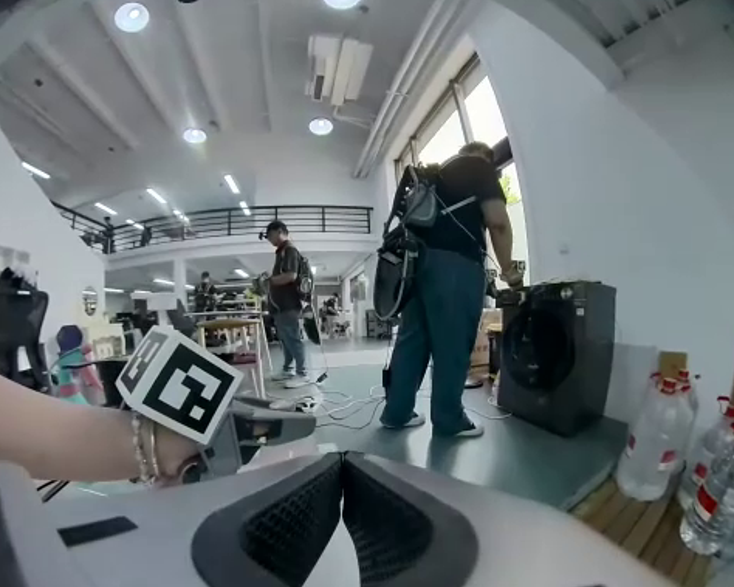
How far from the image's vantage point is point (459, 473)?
0.84 metres

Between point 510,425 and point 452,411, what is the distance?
50.5 cm

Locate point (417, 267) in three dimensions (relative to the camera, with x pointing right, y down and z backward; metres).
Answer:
(0.246, -0.131, -1.152)

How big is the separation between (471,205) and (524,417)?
134.8cm

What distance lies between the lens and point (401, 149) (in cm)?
542.1

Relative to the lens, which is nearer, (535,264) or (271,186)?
(535,264)

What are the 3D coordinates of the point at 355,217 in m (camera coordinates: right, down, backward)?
(-0.305, -2.133, -6.535)

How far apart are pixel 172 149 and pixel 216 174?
161.3 cm

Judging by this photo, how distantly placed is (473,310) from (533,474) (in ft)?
2.74

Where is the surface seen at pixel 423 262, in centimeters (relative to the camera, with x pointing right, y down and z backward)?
(27.6, -15.4, -114.8)

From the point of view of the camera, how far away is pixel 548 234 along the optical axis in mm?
1911

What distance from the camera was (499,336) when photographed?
2.10m

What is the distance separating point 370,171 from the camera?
6.52 metres

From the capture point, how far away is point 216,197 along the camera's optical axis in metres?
5.84

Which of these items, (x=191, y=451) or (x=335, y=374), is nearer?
(x=191, y=451)

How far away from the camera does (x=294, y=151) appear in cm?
604.1

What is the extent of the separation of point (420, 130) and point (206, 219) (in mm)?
5785

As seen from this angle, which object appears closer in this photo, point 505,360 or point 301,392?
point 505,360

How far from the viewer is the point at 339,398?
175.5 cm

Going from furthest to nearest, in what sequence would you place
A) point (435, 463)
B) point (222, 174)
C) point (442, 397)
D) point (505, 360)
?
1. point (222, 174)
2. point (505, 360)
3. point (442, 397)
4. point (435, 463)

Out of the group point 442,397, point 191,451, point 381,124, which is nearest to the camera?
point 191,451

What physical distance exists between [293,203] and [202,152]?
3.14 meters

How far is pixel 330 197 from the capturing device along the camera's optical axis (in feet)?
20.95
